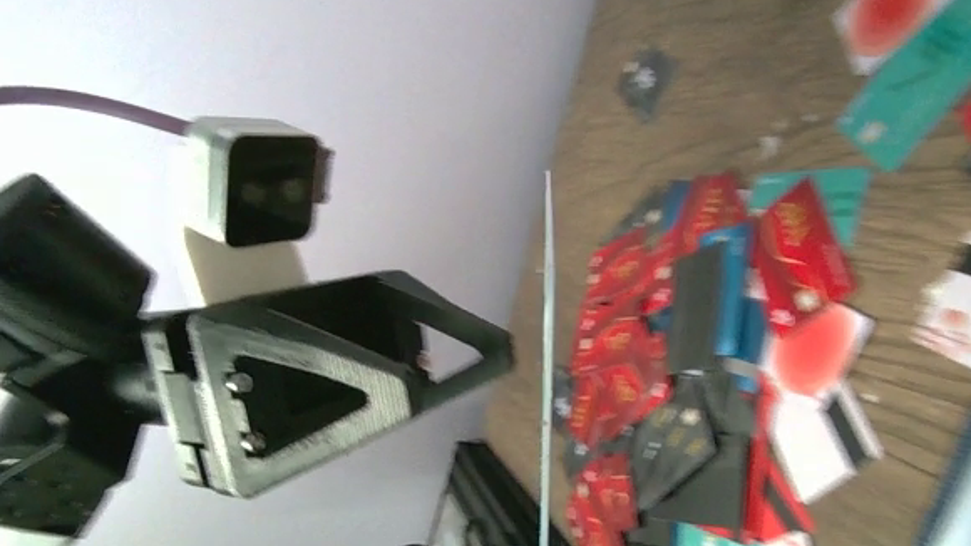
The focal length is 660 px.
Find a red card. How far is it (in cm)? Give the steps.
Position in the image: (801, 262)
Edges: (759, 271), (836, 237)
Span in pixels = √((836 - 759)² + (271 - 237)²) = 84 px
Physical span ≈ 5.0 cm
Depth = focal length × physical span / span in pixels = 660 × 5.0 / 84 = 39.3 cm
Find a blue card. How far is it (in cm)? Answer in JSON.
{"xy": [901, 103], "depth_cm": 32.8}
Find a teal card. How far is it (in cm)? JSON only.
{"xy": [842, 186], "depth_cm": 35.3}
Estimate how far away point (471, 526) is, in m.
0.738
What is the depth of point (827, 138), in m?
0.368
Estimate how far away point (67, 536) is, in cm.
33.3
